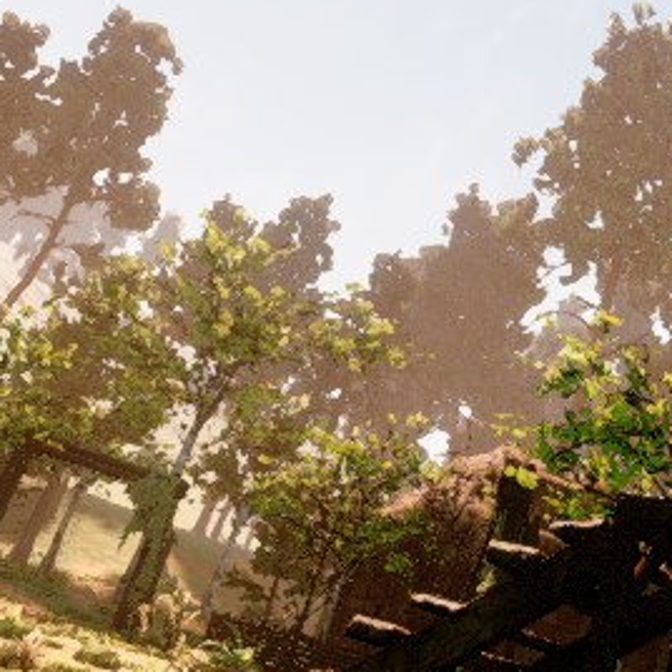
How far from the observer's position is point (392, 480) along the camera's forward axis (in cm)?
1659

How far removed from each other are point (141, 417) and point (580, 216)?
3426cm

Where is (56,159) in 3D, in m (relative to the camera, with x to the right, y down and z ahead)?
(-16.02, -10.50, 53.87)

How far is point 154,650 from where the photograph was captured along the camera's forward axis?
14.9m

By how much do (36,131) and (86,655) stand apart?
51819 mm

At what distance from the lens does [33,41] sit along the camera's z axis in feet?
180

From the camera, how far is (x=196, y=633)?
28.1 m

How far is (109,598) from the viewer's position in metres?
29.0

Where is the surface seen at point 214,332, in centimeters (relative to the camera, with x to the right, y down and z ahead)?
(-330, -3, 2526)

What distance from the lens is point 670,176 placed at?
59.9 meters

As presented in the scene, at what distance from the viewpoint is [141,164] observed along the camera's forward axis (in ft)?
190

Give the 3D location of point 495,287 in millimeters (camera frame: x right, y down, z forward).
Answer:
(14202, -4101, 68280)

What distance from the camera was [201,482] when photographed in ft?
144

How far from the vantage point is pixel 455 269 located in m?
69.0

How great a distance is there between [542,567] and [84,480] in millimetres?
28857

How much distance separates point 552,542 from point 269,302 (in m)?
11.6

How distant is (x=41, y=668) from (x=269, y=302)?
17254 millimetres

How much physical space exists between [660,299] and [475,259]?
51.8 feet
